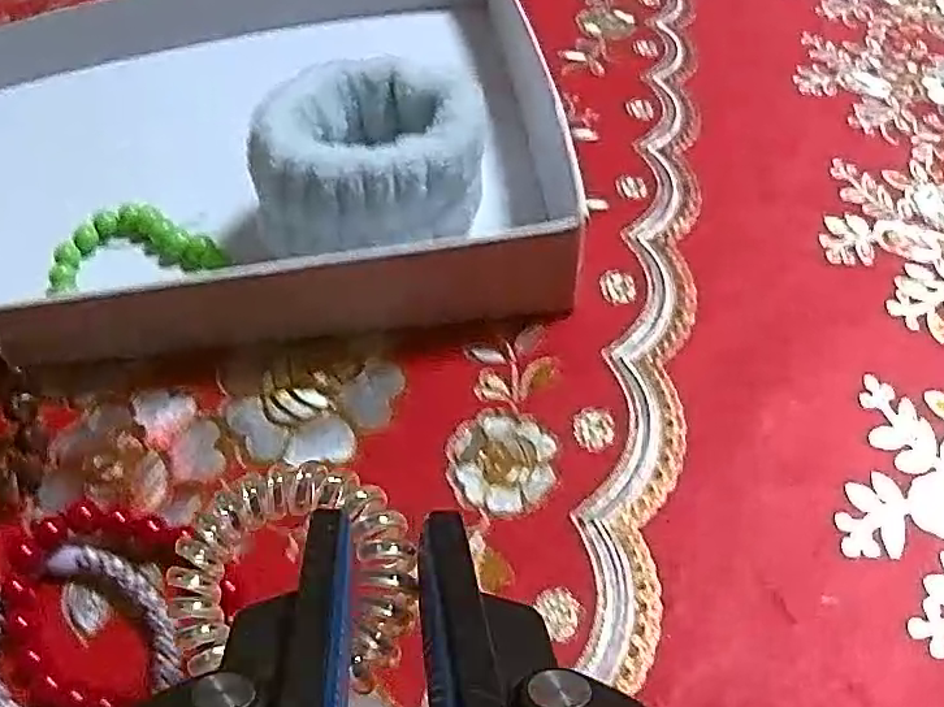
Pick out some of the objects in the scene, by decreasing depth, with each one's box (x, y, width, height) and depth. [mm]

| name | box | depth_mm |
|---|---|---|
| green bead bracelet | [47, 203, 182, 93] | 263 |
| light gray fabric scrunchie | [248, 57, 238, 199] | 215 |

